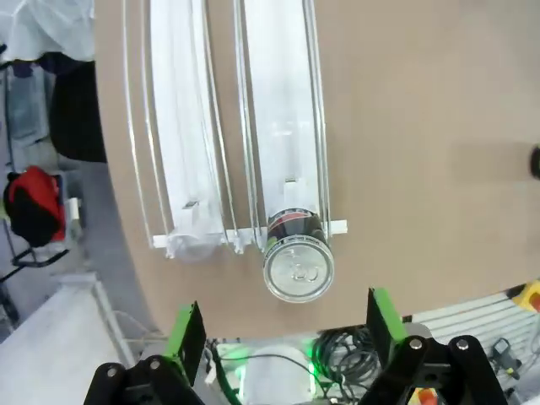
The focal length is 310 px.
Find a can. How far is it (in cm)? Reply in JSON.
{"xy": [299, 259], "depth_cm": 22.8}
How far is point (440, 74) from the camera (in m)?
0.312
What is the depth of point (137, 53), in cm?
31.8
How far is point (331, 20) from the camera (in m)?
0.303
